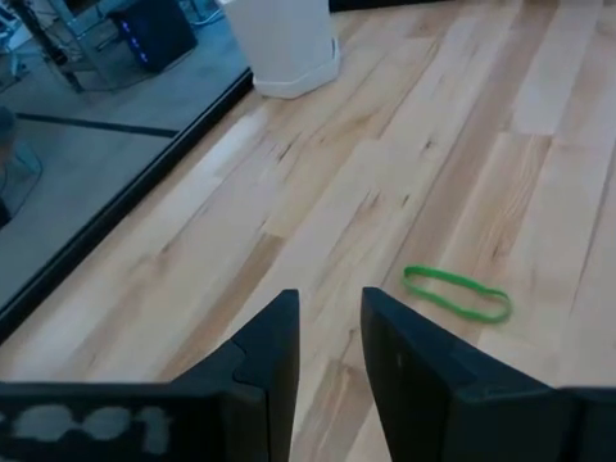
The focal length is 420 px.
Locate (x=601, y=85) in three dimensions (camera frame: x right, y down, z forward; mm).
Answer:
(271, -135, 391)

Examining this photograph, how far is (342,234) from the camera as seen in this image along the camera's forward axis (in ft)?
1.19

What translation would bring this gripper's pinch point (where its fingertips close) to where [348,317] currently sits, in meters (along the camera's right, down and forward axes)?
(0.023, 0.043, 0.195)

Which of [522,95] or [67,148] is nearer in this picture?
[522,95]

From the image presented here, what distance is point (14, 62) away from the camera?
3.93 m

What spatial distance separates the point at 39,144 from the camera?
9.841 feet

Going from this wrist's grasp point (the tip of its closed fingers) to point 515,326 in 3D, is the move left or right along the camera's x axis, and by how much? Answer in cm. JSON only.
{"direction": "right", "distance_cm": 12.4}

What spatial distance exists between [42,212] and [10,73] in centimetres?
273.1

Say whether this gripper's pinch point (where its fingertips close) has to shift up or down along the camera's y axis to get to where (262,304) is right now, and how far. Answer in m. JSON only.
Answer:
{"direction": "down", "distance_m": 0.040}

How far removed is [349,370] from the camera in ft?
0.91

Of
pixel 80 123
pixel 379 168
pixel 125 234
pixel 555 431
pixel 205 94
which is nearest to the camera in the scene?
pixel 555 431

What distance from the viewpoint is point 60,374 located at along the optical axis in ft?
1.15

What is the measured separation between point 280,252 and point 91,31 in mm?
3458

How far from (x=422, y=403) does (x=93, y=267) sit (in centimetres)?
44.4

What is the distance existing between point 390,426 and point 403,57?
0.53 metres

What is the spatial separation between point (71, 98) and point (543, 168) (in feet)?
12.91

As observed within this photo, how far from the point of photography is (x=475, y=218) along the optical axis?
330 mm

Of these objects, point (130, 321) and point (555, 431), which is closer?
point (555, 431)

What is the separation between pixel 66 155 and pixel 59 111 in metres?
0.86

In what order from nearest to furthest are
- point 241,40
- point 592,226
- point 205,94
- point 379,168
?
point 592,226 < point 379,168 < point 241,40 < point 205,94

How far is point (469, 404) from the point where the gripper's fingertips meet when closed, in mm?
55

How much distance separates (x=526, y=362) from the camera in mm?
248

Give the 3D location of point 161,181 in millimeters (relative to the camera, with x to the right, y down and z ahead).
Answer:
(-183, -61, 511)

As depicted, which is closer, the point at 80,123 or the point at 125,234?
the point at 125,234

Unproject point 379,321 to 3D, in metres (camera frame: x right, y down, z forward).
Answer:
(0.015, 0.019, 0.089)

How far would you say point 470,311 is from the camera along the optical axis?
280 millimetres

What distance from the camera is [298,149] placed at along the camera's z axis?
47.0cm
